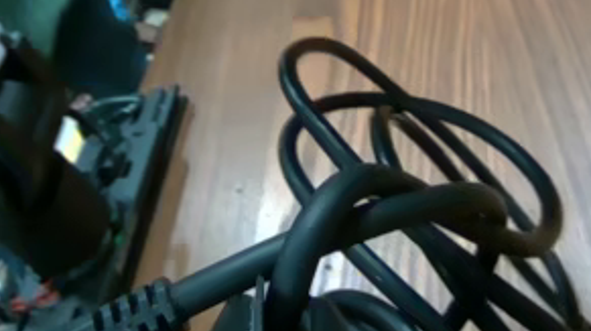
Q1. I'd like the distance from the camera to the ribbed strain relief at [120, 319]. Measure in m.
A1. 0.103 meters

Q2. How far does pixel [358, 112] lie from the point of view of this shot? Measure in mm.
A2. 444 millimeters

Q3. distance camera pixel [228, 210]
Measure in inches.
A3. 17.2 inches

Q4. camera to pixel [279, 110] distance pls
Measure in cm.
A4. 47.7 centimeters

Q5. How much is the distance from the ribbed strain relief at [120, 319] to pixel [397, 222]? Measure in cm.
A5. 4.5 centimeters

